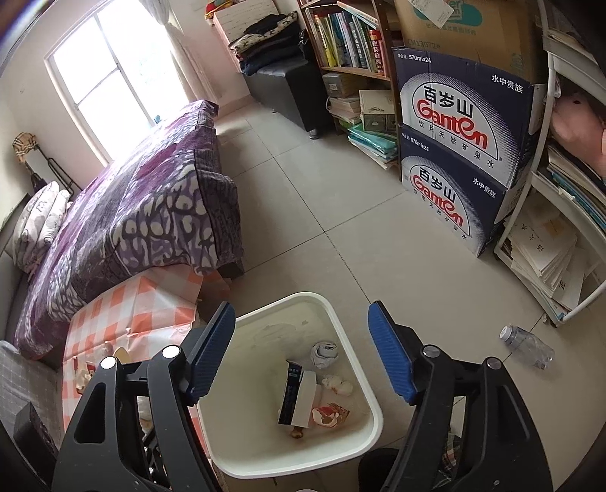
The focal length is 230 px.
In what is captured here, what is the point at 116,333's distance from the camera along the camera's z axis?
349 millimetres

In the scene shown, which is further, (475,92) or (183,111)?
(183,111)

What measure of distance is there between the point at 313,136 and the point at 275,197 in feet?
1.47

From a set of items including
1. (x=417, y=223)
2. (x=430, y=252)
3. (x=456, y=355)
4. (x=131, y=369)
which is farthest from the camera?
(x=417, y=223)

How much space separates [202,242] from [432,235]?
1.978 feet

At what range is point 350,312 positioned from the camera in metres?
0.54

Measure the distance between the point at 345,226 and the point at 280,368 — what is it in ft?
1.46

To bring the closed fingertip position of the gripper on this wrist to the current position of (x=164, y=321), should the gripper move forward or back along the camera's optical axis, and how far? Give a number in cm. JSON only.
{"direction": "forward", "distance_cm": 23.7}

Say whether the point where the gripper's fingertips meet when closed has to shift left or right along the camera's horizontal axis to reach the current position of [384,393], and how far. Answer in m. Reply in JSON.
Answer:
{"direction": "right", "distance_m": 0.173}

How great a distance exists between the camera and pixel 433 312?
1.561ft

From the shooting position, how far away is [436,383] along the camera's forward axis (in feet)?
0.18

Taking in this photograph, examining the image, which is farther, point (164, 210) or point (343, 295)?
point (343, 295)

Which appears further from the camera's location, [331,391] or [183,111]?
[183,111]

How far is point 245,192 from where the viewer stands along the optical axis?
0.98 metres

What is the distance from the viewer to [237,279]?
0.70 m

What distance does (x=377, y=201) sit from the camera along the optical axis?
730 millimetres

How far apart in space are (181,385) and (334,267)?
0.59 meters

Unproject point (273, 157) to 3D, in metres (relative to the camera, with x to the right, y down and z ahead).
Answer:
(-0.146, -0.446, 1.099)

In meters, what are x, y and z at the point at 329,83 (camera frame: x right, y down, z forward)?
(0.110, -0.686, 0.802)

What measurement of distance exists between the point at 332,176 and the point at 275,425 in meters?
0.83

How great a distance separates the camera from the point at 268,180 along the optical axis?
0.98m

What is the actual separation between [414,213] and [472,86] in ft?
1.43

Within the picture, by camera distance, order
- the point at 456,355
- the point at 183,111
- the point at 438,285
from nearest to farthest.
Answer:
the point at 456,355, the point at 438,285, the point at 183,111

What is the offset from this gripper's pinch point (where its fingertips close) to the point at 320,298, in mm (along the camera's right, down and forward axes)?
(21, 29, 166)

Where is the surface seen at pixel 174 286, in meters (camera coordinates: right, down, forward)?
(-0.310, 0.094, 0.495)

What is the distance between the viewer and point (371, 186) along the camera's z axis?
30.68 inches

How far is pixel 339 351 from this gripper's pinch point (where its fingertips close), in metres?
0.37
